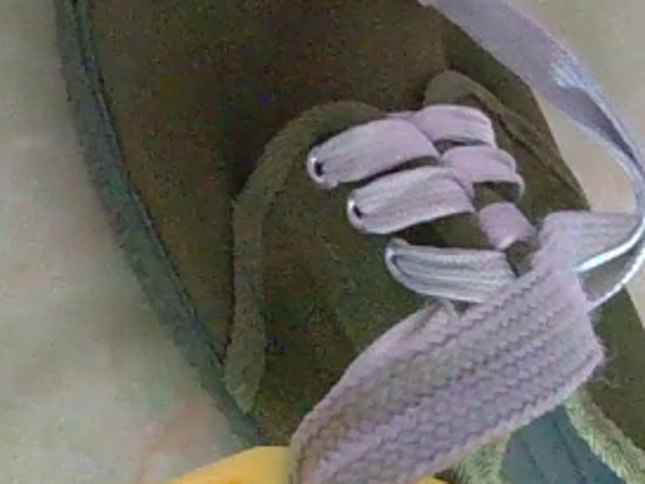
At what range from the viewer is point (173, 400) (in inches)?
7.86

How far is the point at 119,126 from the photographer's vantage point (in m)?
0.170

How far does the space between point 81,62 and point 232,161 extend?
0.113 feet

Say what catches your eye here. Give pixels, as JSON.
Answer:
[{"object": "flat white lace", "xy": [459, 376]}]

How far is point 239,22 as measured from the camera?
18.0 cm

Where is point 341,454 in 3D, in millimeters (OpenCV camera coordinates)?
(2, 18, 80)

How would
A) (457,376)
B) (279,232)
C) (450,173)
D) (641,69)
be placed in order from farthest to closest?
(641,69) > (279,232) > (450,173) > (457,376)

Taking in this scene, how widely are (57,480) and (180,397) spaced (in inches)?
1.16

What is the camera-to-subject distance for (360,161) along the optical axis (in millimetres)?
165

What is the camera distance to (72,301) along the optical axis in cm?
19.3

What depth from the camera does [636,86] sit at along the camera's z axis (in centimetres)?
27.6

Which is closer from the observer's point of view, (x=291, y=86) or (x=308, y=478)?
(x=308, y=478)

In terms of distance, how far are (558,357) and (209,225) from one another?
0.346 ft

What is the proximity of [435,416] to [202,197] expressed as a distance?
104 millimetres

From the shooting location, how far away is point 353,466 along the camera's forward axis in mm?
79

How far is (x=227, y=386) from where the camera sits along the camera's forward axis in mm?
169

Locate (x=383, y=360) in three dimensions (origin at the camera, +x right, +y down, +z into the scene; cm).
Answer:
(0.5, 1.0, 8.4)

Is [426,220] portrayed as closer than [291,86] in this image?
Yes
